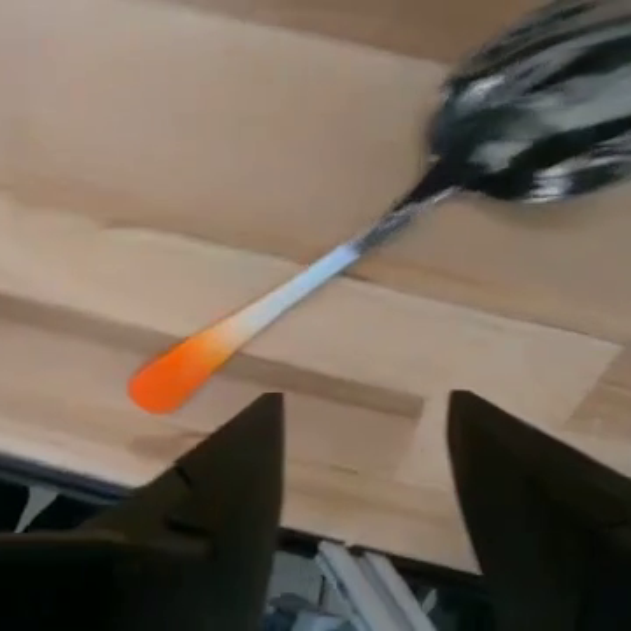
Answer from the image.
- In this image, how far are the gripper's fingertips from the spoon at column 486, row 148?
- 5.9 cm
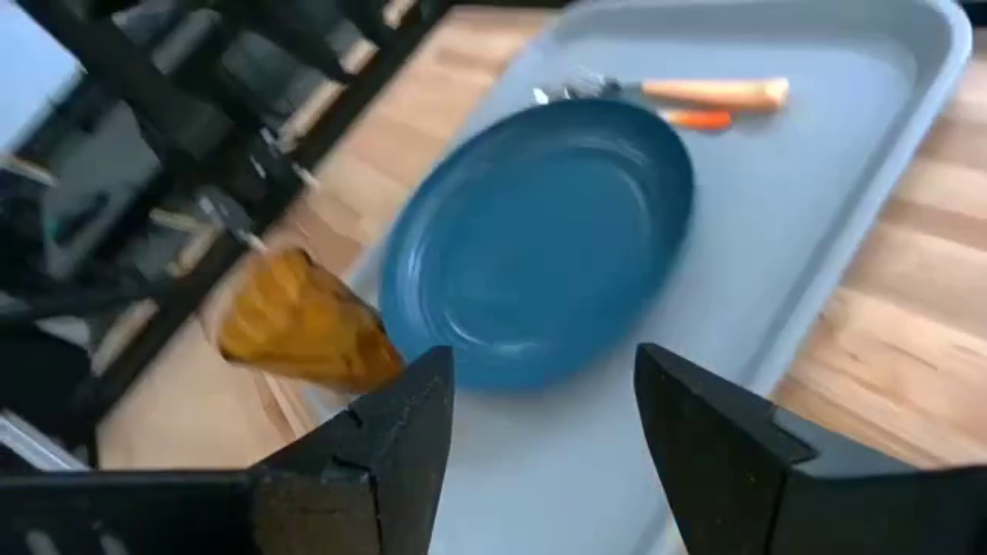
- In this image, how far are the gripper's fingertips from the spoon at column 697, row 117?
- 31.7 cm
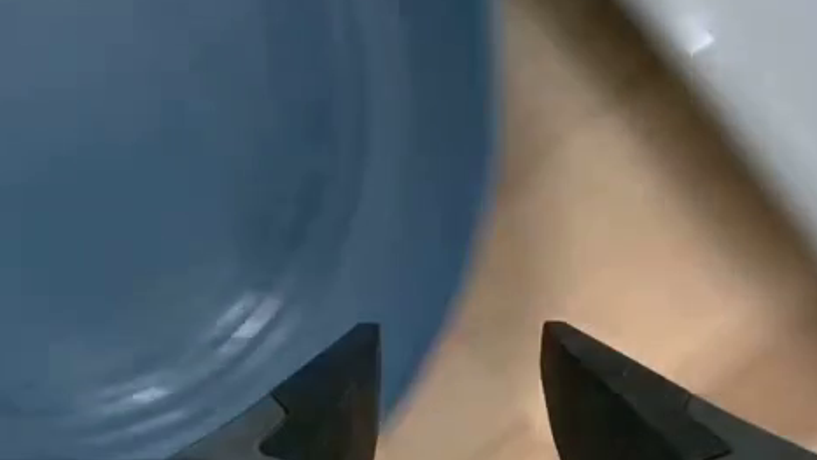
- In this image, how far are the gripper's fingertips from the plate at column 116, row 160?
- 9.9 cm
